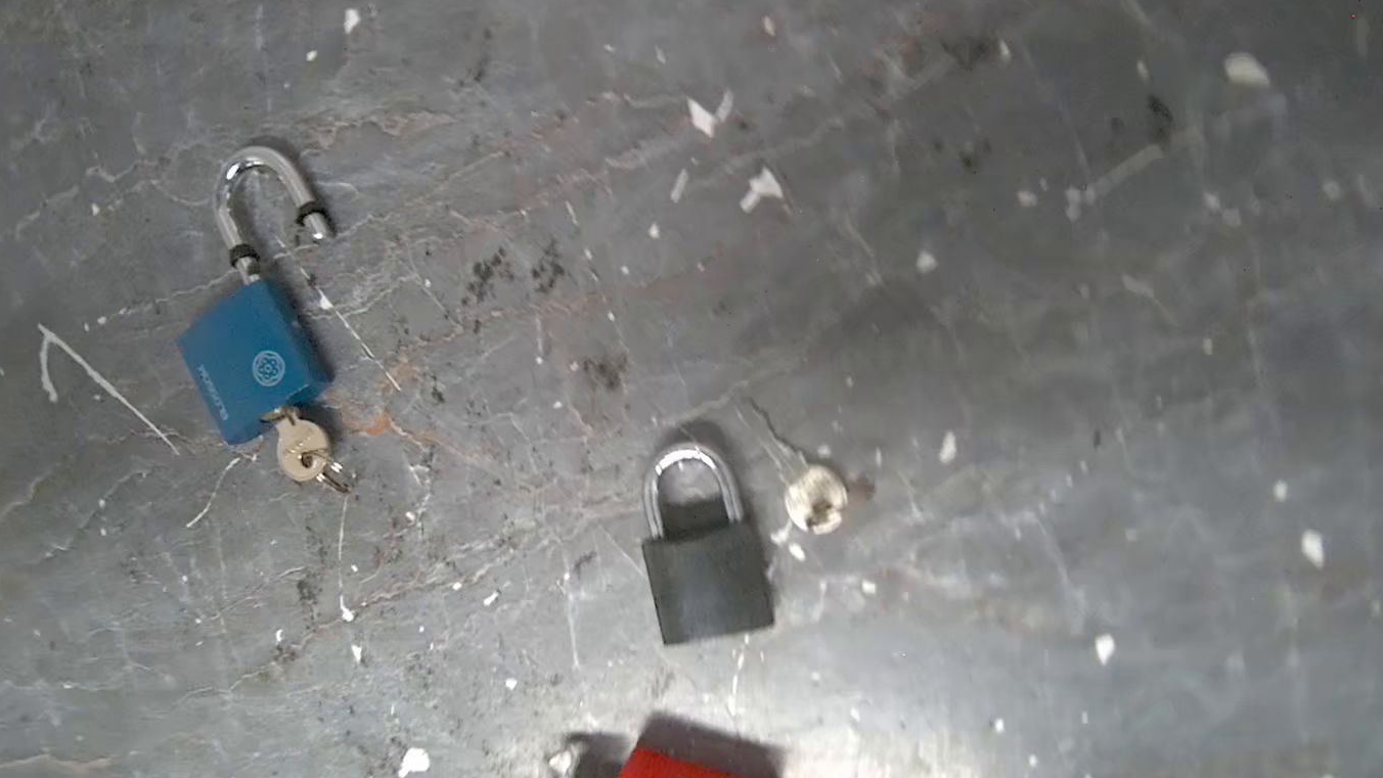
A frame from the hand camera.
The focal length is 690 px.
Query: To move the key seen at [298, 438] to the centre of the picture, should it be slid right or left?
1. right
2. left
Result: 1. right
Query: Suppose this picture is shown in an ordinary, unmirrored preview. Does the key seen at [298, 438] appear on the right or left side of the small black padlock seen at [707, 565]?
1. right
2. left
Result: 2. left
